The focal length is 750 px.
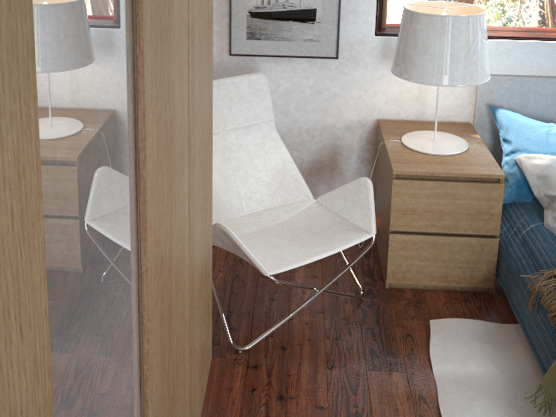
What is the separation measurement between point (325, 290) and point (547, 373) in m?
0.79

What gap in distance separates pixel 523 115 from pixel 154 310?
2452 millimetres

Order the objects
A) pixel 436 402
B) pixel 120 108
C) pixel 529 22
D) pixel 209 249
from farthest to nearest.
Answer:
1. pixel 529 22
2. pixel 436 402
3. pixel 209 249
4. pixel 120 108

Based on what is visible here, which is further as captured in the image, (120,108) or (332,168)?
(332,168)

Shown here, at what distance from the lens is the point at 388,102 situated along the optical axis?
3.48m

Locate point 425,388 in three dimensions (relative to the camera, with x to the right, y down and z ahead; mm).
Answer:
(480, 568, 2646)

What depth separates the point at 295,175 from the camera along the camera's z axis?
10.4 feet

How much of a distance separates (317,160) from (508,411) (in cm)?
147

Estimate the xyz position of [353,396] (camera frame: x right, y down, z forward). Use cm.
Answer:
(24, 58, 260)

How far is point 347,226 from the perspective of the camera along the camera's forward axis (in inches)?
116

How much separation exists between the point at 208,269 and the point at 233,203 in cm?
94

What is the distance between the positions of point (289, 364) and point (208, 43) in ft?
4.24

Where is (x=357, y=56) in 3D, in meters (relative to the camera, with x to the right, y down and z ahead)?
(0.37, -0.69, 3.39)

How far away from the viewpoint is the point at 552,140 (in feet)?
10.5

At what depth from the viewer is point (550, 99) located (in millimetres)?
3409

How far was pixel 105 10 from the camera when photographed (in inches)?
35.2

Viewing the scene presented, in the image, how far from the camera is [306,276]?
3241 millimetres

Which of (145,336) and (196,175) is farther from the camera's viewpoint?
(196,175)

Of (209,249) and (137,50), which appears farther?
(209,249)

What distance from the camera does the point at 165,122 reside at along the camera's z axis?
1299 mm

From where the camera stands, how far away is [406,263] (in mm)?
3109

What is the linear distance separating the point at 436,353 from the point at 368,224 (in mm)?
493

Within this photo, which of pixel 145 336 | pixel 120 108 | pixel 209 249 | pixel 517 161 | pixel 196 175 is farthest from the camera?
pixel 517 161
